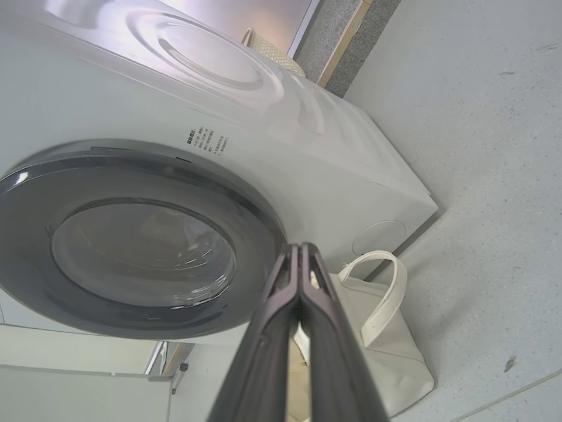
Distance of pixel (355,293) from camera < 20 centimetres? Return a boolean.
false

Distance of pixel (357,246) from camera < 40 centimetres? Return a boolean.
false

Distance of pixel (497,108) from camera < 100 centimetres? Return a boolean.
true

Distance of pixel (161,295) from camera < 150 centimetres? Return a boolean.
true

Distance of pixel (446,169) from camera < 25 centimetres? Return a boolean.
false

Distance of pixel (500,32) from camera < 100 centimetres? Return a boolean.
true

